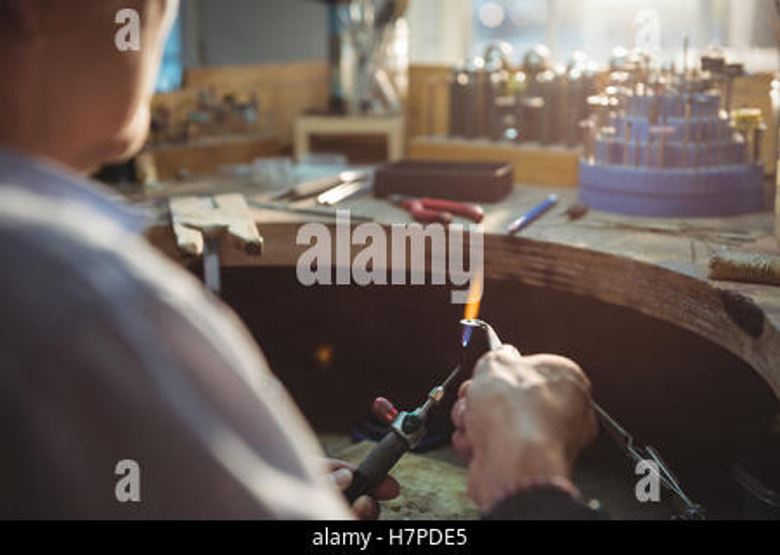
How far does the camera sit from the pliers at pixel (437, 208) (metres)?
roughly 1.62 m
